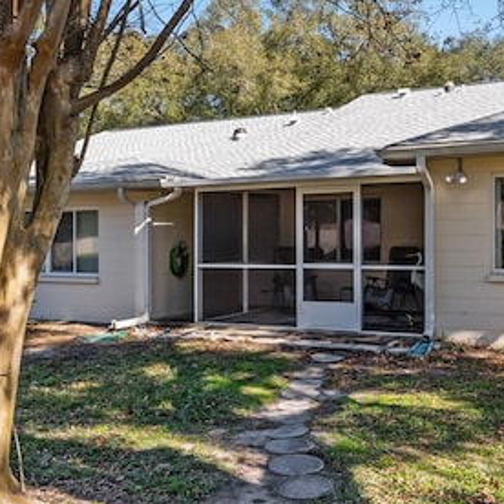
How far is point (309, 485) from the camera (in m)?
4.67
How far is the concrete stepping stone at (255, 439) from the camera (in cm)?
582.6
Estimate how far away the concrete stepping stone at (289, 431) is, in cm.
596.1
